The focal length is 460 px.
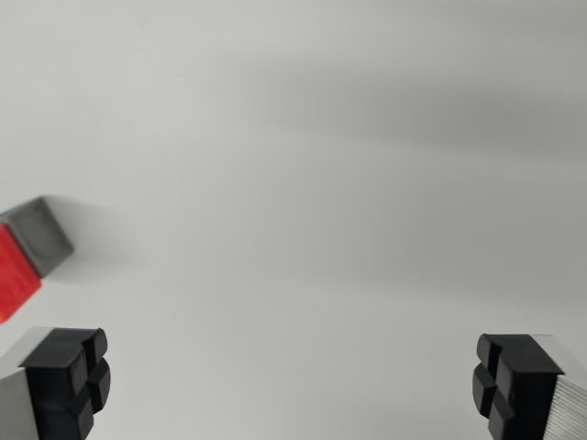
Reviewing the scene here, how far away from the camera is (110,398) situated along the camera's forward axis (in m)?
0.453

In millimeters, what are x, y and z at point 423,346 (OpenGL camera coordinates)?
(114, -117, -436)

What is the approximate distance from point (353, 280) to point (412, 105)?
0.513 ft

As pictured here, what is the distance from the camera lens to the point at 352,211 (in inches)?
15.48

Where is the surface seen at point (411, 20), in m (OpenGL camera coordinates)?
(0.082, 0.149, -0.346)

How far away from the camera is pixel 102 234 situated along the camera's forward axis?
398mm

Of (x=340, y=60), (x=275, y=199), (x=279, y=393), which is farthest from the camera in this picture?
(x=279, y=393)

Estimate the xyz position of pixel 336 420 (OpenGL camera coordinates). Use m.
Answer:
(0.035, -0.198, -0.464)

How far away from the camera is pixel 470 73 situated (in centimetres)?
35.9

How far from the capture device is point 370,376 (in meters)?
0.447

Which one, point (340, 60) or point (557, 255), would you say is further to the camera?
point (557, 255)

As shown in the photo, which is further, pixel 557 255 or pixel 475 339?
pixel 475 339

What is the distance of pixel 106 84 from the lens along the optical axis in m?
0.359

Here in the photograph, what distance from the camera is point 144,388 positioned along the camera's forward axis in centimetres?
44.9

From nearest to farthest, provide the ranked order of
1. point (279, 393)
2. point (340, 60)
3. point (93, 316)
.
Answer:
point (340, 60), point (93, 316), point (279, 393)

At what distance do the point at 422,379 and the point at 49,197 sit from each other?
37.2 centimetres

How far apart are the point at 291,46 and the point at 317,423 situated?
0.354 meters

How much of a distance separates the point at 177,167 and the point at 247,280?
0.116 m

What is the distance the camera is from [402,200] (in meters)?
0.390

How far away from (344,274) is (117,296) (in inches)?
8.00

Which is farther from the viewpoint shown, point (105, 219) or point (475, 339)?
point (475, 339)

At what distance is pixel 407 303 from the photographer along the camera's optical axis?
42.2 centimetres

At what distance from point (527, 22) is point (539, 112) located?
0.223 ft
